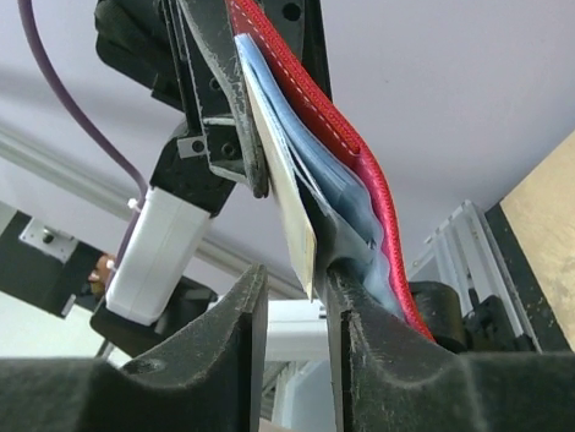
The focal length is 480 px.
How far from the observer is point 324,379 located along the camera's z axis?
0.870 metres

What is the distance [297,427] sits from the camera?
2.836 ft

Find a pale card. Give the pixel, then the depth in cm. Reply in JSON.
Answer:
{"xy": [294, 208], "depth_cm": 15.0}

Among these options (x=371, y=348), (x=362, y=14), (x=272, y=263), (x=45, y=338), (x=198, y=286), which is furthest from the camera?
(x=45, y=338)

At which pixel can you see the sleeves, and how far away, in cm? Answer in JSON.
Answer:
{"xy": [328, 184], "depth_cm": 14.7}

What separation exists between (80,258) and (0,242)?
0.178 metres

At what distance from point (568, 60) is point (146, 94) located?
21.84 inches

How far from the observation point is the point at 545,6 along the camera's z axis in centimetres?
56.0

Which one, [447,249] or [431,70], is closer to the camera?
[431,70]

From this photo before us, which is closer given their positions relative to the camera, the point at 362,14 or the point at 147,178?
the point at 362,14

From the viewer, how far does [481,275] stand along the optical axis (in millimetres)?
617

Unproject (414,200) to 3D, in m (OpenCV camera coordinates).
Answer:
(0.195, -0.024, 0.735)

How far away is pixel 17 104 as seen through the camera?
70.5cm

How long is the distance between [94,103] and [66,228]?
482 millimetres

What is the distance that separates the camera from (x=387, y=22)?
0.591 metres

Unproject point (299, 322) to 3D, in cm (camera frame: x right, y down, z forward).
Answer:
(1.2, 10.6, 47.7)

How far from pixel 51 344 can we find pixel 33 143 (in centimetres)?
236.3

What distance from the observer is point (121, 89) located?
67.3cm

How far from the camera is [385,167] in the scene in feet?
2.322
